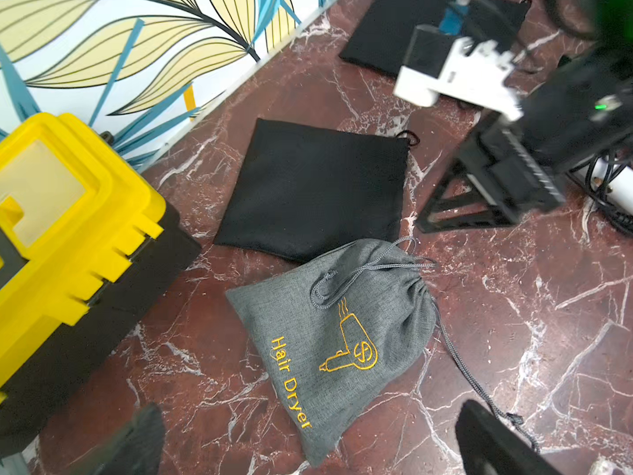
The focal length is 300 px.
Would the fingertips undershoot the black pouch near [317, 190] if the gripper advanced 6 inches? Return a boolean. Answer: True
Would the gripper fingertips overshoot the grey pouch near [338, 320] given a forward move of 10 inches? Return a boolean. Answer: True
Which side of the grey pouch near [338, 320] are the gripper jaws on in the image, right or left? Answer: Left.
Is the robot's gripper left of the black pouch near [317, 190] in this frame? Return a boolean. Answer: True
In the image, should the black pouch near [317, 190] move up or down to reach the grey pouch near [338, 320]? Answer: Down.
